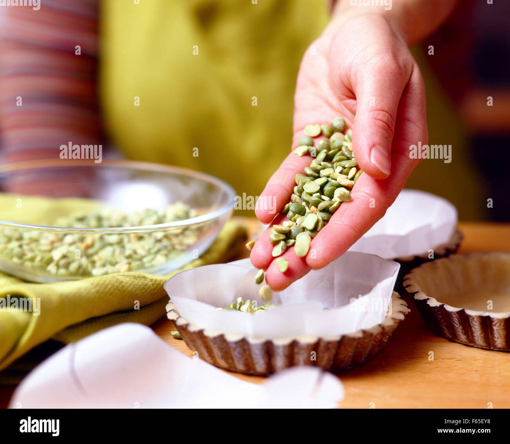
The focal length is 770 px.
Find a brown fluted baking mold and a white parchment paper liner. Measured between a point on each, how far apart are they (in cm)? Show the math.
Brown fluted baking mold: at (288, 348), depth: about 37.3 cm
White parchment paper liner: at (159, 379), depth: about 37.7 cm
Gap in the image plane: about 6.5 cm
Depth gap = 37.7 - 37.3 = 0.4 cm
Distance = sqrt(gap in the image plane^2 + depth gap^2) = sqrt(6.5^2 + 0.4^2) = 6.5 cm
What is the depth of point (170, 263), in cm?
49.2
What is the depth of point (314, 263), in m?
0.395
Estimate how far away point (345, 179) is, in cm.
43.1
